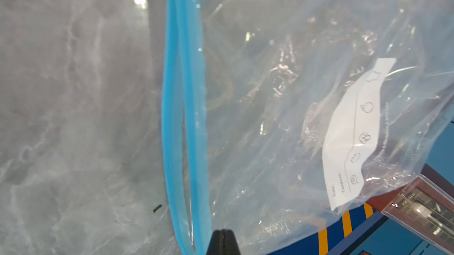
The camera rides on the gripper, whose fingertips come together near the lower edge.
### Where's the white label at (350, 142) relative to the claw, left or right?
The white label at (350, 142)? right.

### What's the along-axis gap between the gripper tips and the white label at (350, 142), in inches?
3.3 in or so.

